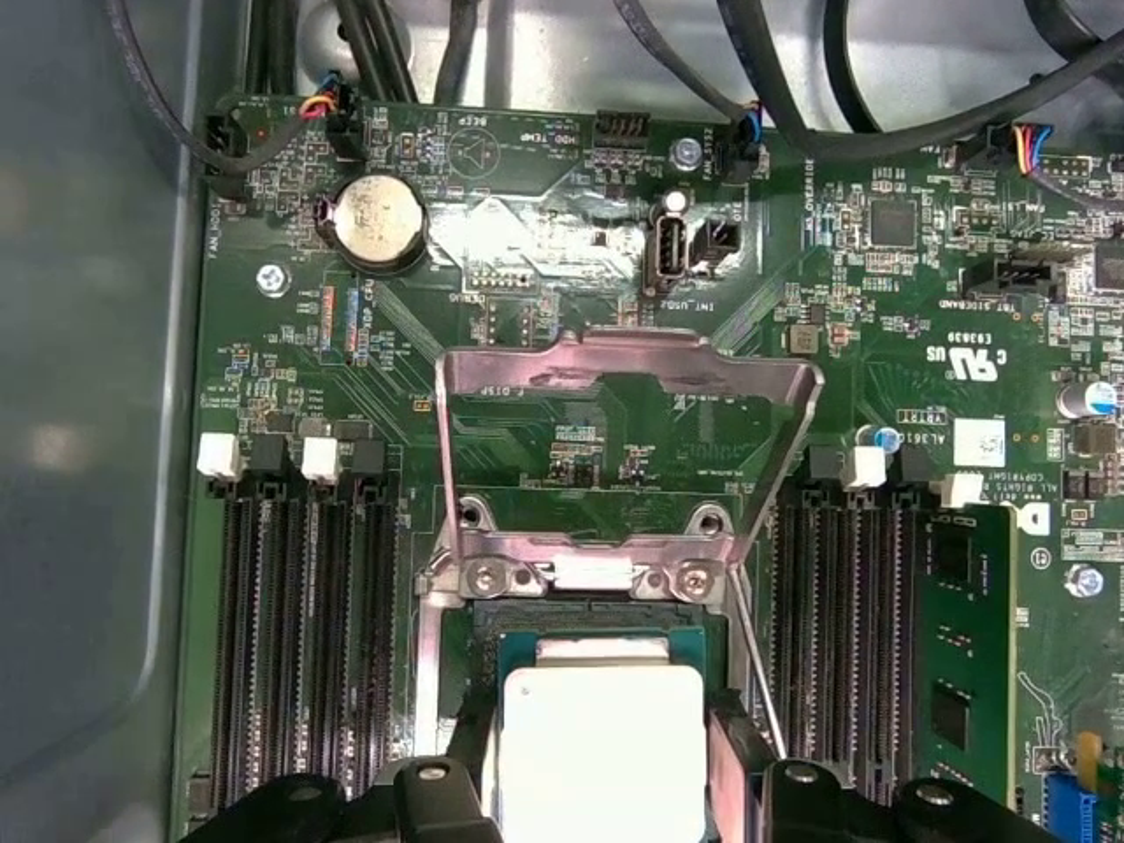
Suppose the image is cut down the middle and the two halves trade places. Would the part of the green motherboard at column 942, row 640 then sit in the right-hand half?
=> no
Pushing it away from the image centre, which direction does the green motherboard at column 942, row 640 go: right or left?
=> right
